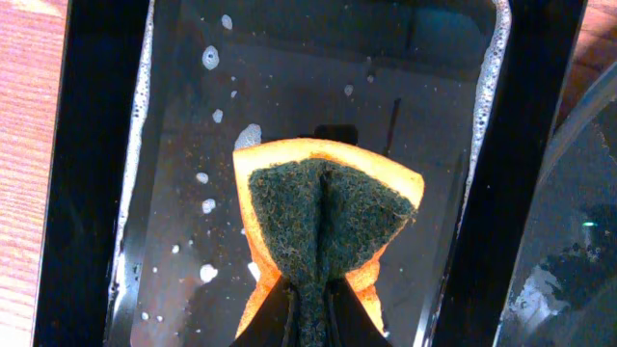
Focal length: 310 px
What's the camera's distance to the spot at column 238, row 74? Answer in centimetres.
roughly 15.3 cm

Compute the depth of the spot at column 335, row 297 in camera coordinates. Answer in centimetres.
roughly 7.4 cm

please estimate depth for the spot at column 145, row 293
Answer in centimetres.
roughly 16.7 cm

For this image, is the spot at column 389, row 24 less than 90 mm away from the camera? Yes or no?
no

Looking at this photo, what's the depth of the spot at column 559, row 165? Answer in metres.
roughly 0.152 m

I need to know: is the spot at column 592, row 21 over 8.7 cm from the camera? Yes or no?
yes

